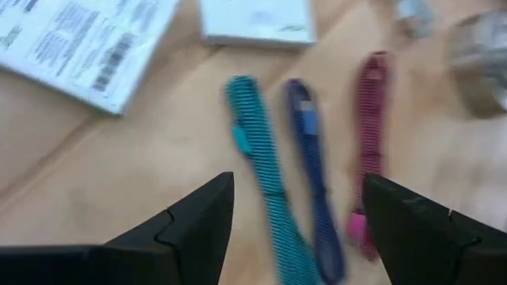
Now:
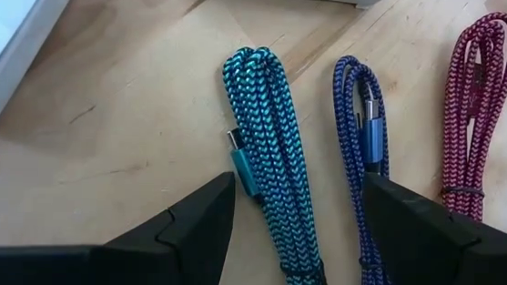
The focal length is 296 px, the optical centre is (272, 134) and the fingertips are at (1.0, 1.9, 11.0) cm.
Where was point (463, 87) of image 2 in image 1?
[369, 94]
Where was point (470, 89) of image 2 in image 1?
[373, 95]
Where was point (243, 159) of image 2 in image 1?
[240, 132]
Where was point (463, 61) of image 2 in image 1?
[368, 79]
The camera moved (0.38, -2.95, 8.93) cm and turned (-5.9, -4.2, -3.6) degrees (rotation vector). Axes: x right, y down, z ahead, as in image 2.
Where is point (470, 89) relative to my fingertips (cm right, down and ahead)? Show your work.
Same point in image 1: (373, 95)
Lens distortion: small
With the camera's turn undone = (373, 95) rotated by (5.9, 4.2, 3.6) degrees = (403, 69)
Parallax in x = 403 − 470 = -67 px
Pixels from centre = 403 − 272 = 131 px
Depth = (focal length × move right − pixels from centre × move ahead) / parallax = (296 × 0.38 − 131 × 8.93) / (-67) = (112.48 − 1169.83) / (-67) = -1057.35 / (-67) = 15.8 cm
Right of the camera = (x − centre x) × depth / focal length = (470 − 272) × 15.8 / 296 = 10.6 cm
Down from the camera = (y − centre y) × depth / focal length = (89 − 134) × 15.8 / 296 = -2.4 cm
Offset = (right, down, depth) − fingertips = (10.6, -2.4, 15.8) − (1.0, 1.9, 11.0) = (9.6, -4.3, 4.8) cm
Between the fingers? no
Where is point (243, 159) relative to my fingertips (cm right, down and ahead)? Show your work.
Same point in image 1: (240, 132)
Lens distortion: small
With the camera's turn undone = (240, 132) rotated by (5.9, 4.2, 3.6) degrees = (263, 100)
Parallax in y = 100 − 159 = -59 px
Pixels from centre = 100 − 134 = -34 px
Depth = (focal length × move down − pixels from centre × move ahead) / parallax = (296 × (-2.95) − (-34) × 8.93) / (-59) = (-873.2 − (-303.62)) / (-59) = -569.58 / (-59) = 9.7 cm
Right of the camera = (x − centre x) × depth / focal length = (243 − 272) × 9.7 / 296 = -1.0 cm
Down from the camera = (y − centre y) × depth / focal length = (159 − 134) × 9.7 / 296 = 0.8 cm
Offset = (right, down, depth) − fingertips = (-1.0, 0.8, 9.7) − (1.0, 1.9, 11.0) = (-2.0, -1.1, -1.3) cm
Between the fingers? maybe
